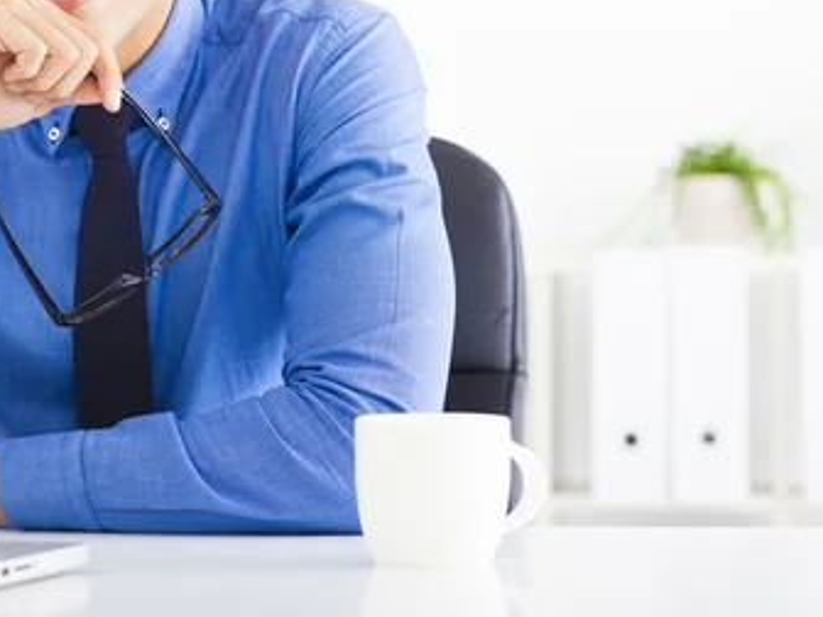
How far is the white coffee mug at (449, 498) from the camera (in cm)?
107.7
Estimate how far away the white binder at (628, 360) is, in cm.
305.1
